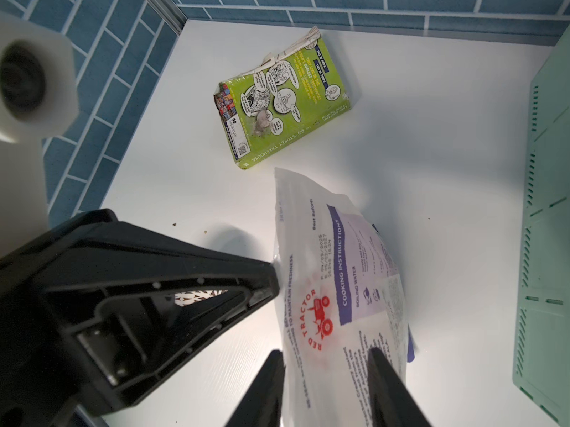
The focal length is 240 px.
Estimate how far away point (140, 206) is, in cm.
46.4
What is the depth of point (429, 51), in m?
0.348
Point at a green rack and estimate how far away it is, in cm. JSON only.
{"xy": [561, 95], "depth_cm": 23.3}
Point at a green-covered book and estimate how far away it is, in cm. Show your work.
Position in the image: (281, 100)
Opposite edges: (225, 130), (334, 66)
Size in the image = sqrt((334 - 225)^2 + (130 - 66)^2) = 126 px
Actual size: about 19.0 cm
Depth = focal length * actual size / size in the image = 240 * 19.0 / 126 = 36.2 cm
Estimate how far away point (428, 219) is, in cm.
30.1
